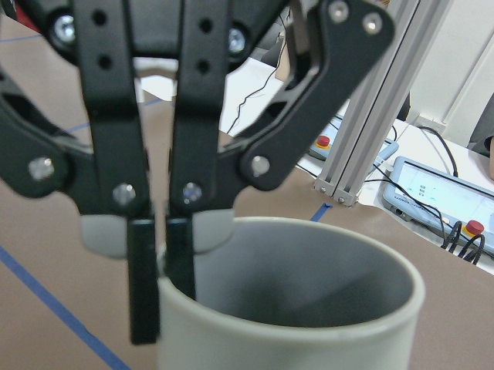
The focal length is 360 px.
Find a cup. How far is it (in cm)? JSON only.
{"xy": [309, 339], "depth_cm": 8.7}
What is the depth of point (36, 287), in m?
0.356
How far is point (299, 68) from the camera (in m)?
0.109
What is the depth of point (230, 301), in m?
0.162
